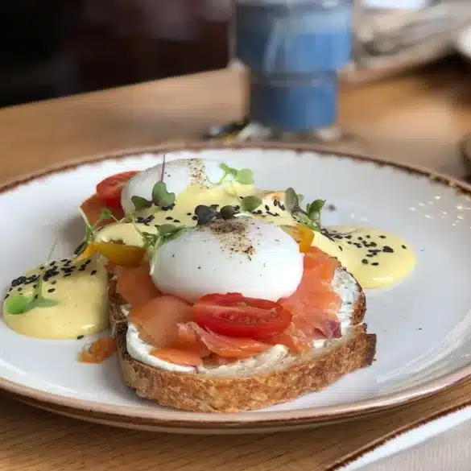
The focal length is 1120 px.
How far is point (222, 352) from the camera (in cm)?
44.1
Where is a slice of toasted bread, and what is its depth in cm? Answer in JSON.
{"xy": [247, 385], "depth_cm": 43.2}
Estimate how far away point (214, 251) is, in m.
0.466
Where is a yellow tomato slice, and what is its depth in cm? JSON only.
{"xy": [121, 254], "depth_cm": 50.8}
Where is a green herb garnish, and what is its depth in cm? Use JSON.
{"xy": [32, 299], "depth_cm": 49.7}
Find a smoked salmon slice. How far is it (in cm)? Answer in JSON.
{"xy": [316, 298], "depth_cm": 47.5}
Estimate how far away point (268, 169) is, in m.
0.650
